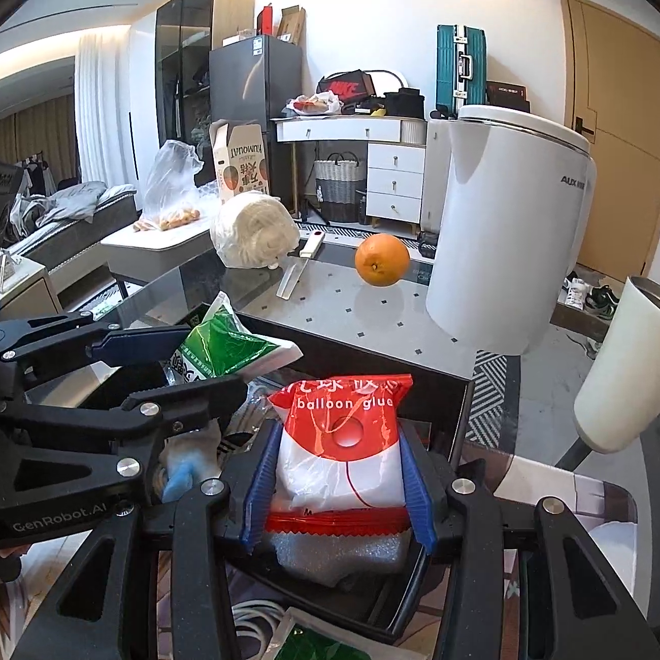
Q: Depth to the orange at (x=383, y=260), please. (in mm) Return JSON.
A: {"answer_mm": 335}
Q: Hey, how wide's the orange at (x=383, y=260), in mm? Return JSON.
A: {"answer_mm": 60}
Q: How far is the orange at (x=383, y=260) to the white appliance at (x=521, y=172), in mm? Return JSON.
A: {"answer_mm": 184}
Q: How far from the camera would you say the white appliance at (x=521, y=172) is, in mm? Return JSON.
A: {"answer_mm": 179}
